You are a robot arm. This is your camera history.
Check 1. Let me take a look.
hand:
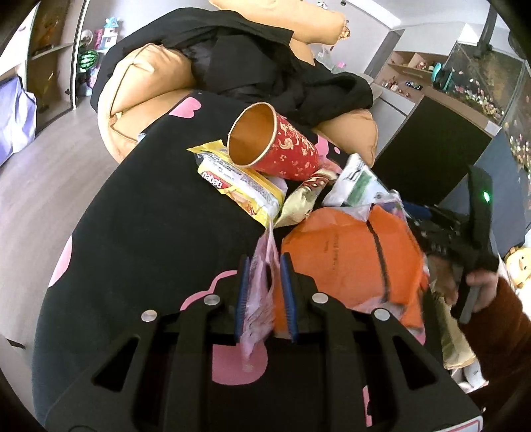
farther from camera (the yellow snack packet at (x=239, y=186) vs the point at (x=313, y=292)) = the yellow snack packet at (x=239, y=186)
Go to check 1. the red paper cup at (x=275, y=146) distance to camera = 16.6 centimetres
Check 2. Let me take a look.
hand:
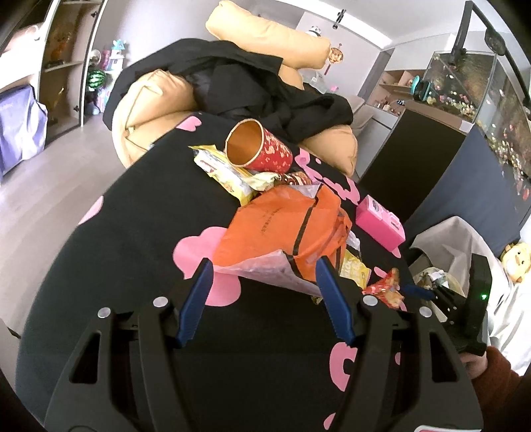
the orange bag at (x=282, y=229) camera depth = 17.4 centimetres
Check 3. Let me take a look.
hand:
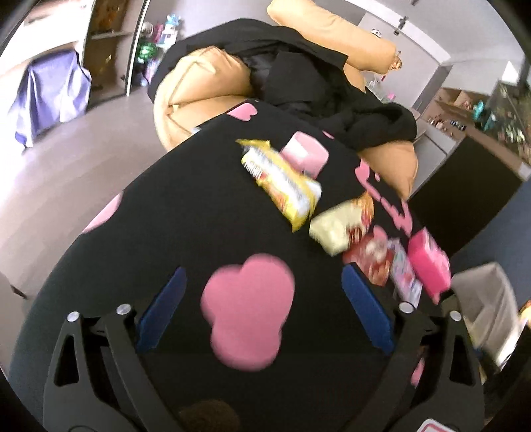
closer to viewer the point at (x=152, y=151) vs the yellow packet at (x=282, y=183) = the yellow packet at (x=282, y=183)
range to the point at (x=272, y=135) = 30.1 centimetres
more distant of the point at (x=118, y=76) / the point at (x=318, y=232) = the point at (x=118, y=76)
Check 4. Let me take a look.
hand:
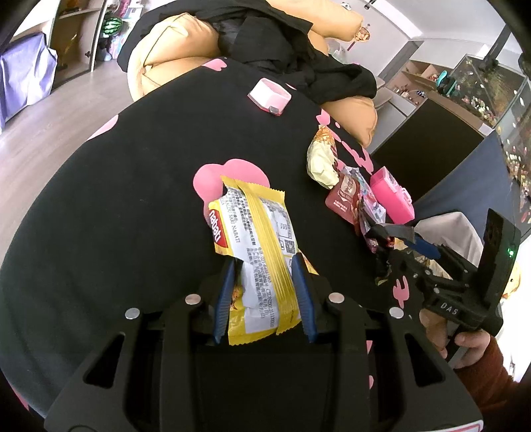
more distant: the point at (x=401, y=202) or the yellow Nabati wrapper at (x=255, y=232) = the point at (x=401, y=202)
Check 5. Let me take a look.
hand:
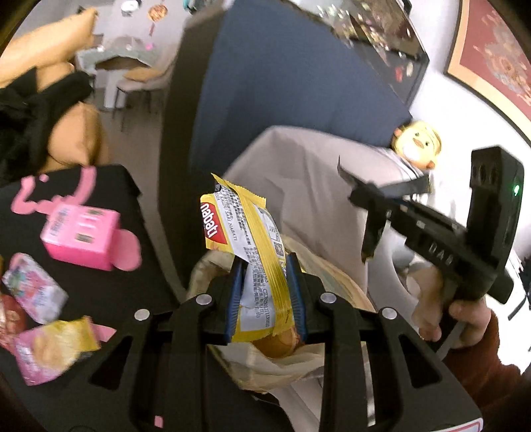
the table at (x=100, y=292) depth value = 17.8 centimetres
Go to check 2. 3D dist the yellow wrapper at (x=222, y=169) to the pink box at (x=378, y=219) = 29.2 centimetres
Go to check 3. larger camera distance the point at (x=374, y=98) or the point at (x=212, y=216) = the point at (x=374, y=98)
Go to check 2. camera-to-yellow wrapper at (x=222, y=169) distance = 25.7 centimetres
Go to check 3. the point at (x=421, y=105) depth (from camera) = 248.4 centimetres
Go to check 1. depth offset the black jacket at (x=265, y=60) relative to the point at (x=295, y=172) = 19.2 centimetres
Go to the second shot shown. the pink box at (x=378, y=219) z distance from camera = 34.2 centimetres
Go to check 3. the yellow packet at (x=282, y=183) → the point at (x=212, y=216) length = 8.1 centimetres
